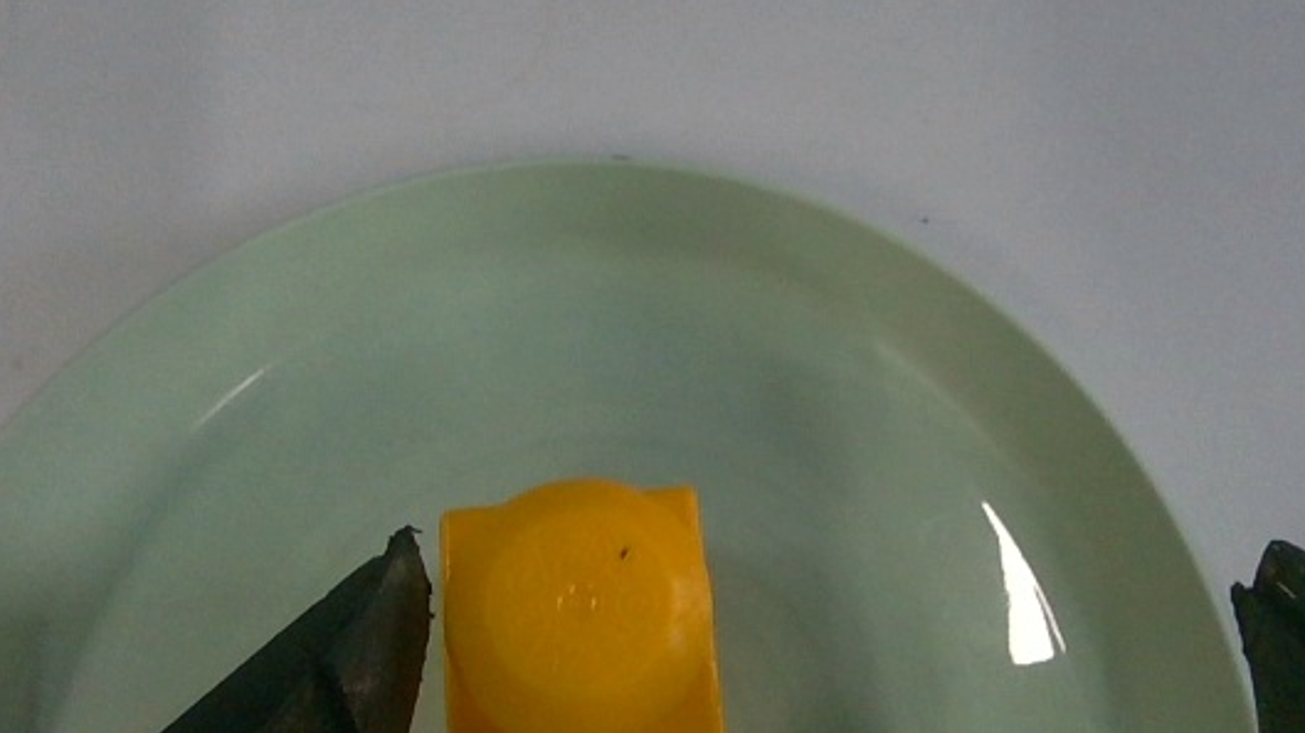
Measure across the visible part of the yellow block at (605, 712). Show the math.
True size ≈ 2.7 cm
Endpoints: (448, 720), (722, 707)
Size in pixels = √((722 - 448)² + (720 - 707)²) = 274 px
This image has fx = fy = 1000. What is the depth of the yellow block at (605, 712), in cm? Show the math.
Depth = focal length · true size / size in pixels = 1000 · 2.7 / 274 = 9.9 cm
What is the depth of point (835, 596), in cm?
15.2
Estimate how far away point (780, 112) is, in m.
0.199
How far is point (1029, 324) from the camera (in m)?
0.187
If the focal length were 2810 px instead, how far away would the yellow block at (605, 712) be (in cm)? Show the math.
Depth = focal length · true size / size in pixels = 2810 · 2.7 / 274 = 27.7 cm
